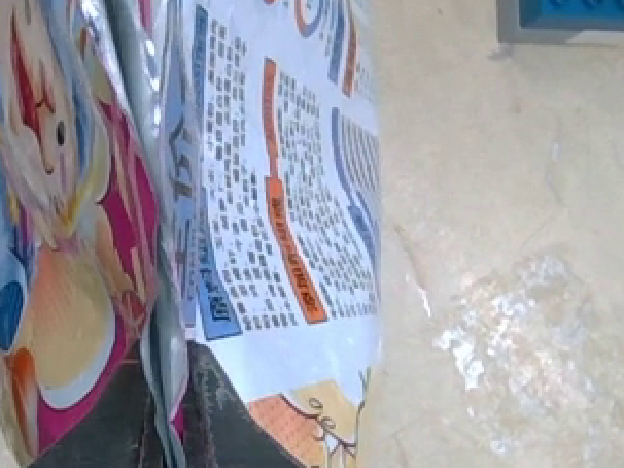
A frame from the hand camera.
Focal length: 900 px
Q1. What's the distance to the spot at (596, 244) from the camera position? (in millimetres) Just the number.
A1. 453

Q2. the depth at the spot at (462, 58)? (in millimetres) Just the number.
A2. 446

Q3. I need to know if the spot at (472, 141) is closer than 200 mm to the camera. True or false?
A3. false

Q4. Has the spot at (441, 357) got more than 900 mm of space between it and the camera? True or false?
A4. false

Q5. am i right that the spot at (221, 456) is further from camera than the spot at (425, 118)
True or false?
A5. false

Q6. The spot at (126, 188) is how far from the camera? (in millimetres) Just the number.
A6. 133

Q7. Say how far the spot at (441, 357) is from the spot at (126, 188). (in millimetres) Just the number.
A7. 314

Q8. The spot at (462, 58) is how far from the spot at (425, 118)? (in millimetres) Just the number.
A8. 35

